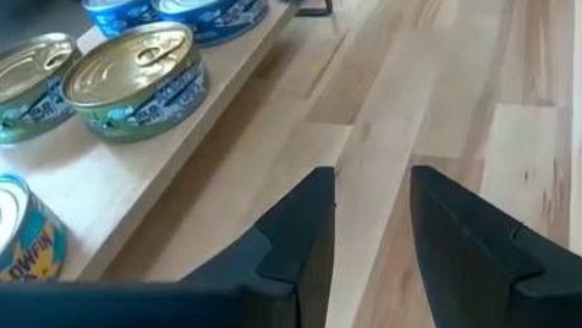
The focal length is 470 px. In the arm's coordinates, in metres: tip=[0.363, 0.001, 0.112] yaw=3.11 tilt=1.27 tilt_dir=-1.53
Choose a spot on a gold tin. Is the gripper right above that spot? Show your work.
Gold tin: pixel (9, 101)
Where the gripper would land: below the image
Offset right in the image ~ -0.235 m
Offset up in the image ~ 0.160 m
Image right, in the arm's axes = (cos(yaw), sin(yaw)) = (cos(3.11), sin(3.11)) = (-1.000, 0.032)
Image up, in the arm's axes = (-sin(yaw), cos(yaw)) = (-0.032, -1.000)
Move = offset right * image right + offset up * image up = -0.235 * (-1.000, 0.032) + 0.160 * (-0.032, -1.000) = (0.230, -0.168) m
New position = tip + move = (0.363, 0.001) + (0.230, -0.168) = (0.593, -0.167) m
Length of the move = sqrt(0.230**2 + (-0.168)**2) = 0.285 m
Lined up (within 0.02 m)? 0.285 >= 0.02, so no
